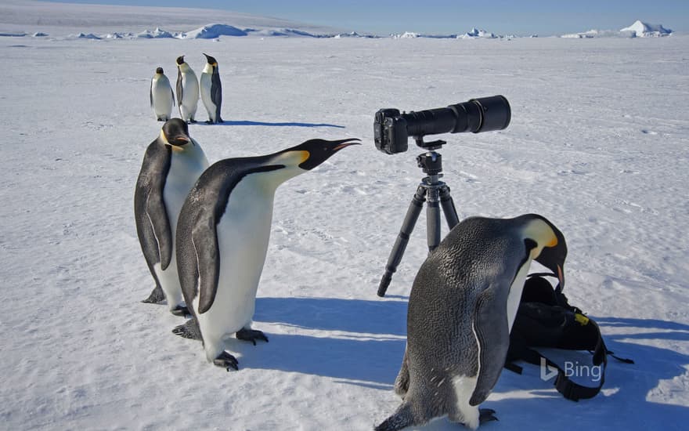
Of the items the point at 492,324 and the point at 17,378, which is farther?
the point at 17,378

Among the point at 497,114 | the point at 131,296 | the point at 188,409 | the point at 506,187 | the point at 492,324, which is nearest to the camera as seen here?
the point at 492,324

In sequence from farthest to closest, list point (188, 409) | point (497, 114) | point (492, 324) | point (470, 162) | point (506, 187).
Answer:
1. point (470, 162)
2. point (506, 187)
3. point (497, 114)
4. point (188, 409)
5. point (492, 324)

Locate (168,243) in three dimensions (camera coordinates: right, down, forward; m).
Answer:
(-0.70, 0.11, 2.23)

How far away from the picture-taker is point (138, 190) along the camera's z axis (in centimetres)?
235

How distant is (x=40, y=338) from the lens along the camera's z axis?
2125 mm

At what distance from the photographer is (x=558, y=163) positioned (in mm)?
5133

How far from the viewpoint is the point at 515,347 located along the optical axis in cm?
198

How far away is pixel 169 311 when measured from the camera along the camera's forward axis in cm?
239

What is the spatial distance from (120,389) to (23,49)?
25.7 meters

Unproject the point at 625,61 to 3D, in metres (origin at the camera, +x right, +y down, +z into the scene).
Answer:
(8.13, -4.46, 16.12)

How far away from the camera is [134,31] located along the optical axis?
50562mm

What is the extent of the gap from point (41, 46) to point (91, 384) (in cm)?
2797

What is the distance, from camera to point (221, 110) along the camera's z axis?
9195 mm

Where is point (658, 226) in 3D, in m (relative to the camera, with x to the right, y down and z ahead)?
(1.94, 0.07, 3.45)

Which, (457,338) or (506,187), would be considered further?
(506,187)

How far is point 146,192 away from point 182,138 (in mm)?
289

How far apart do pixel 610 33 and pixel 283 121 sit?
5129 cm

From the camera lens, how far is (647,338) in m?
2.18

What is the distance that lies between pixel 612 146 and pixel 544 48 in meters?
21.4

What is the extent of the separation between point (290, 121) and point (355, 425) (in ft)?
21.4

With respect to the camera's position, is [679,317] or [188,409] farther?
[679,317]

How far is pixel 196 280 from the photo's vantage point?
197cm
